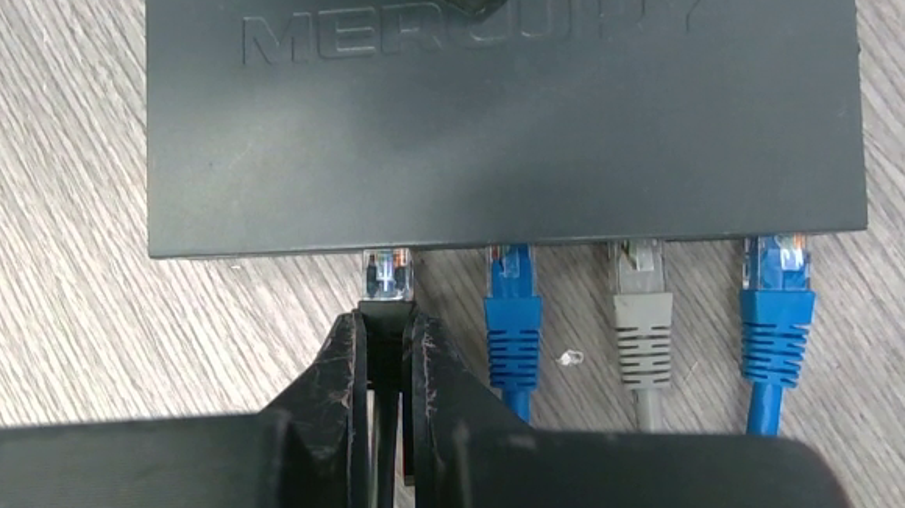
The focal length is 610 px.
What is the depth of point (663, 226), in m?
0.127
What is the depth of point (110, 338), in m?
0.170
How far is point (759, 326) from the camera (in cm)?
13.6
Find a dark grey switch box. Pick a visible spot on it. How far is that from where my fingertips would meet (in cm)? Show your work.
Where the fingertips would meet: at (396, 333), depth ≈ 14.9 cm
Dark grey switch box: at (660, 88), depth ≈ 12.8 cm
Ahead = object depth - fingertip depth = 12.8 - 14.9 = -2.1 cm
Right of the fingertips ≈ 5.6 cm
Down from the fingertips ≈ -5.4 cm
Straight-line distance = sqrt(ahead^2 + right^2 + down^2) = sqrt((-2.1)^2 + 5.6^2 + (-5.4)^2) = 8.1 cm
